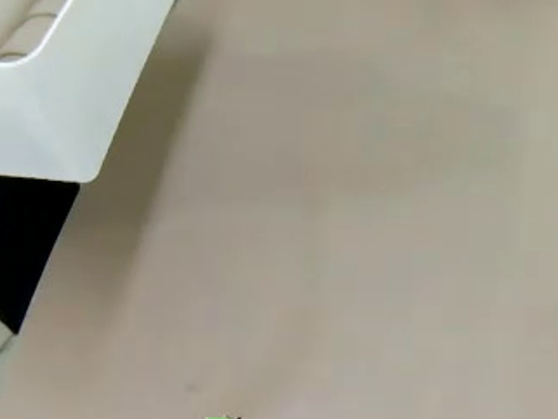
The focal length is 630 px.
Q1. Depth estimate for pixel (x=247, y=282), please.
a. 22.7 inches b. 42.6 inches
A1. a. 22.7 inches

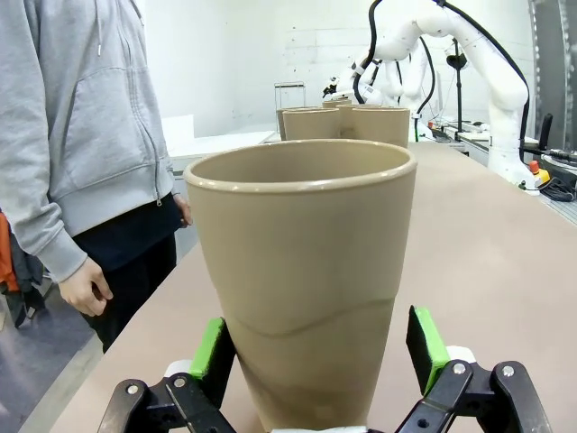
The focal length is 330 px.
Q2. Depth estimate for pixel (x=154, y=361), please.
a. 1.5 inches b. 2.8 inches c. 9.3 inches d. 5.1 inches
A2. c. 9.3 inches

